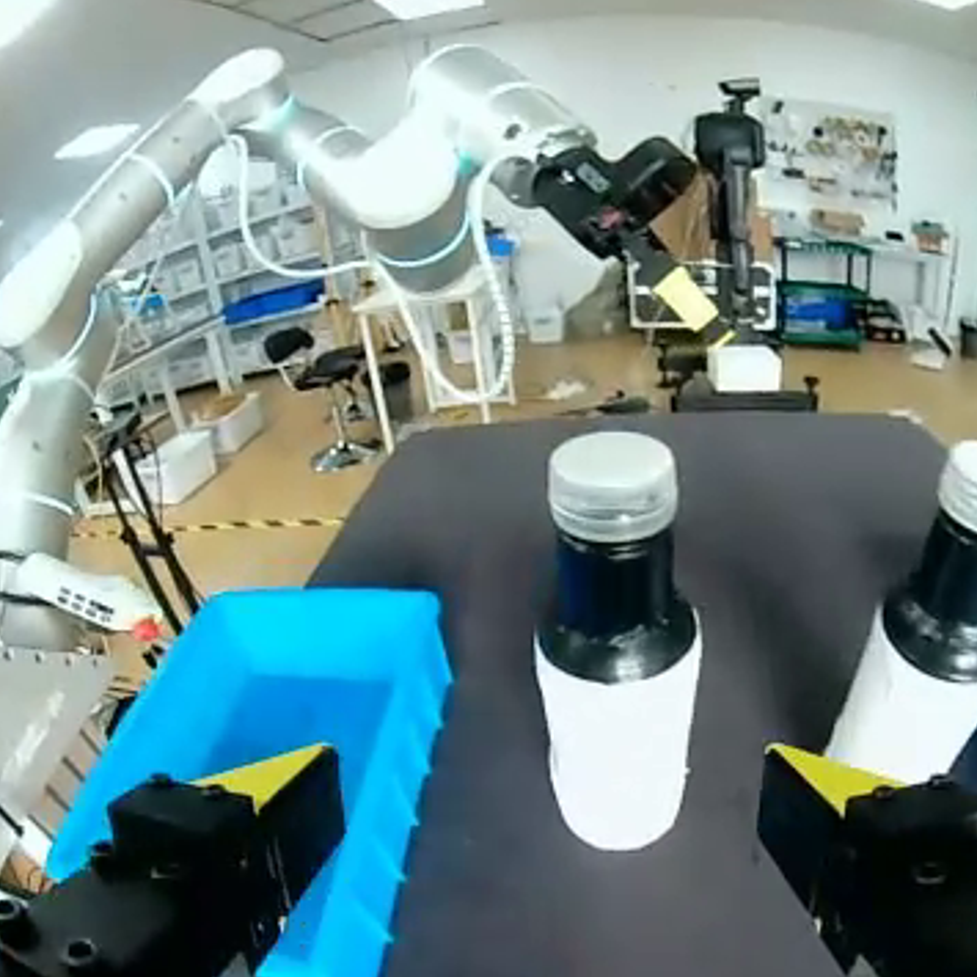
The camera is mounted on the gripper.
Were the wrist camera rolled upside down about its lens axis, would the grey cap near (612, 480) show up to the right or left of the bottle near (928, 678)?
Right
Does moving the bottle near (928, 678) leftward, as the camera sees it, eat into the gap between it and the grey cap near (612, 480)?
Yes
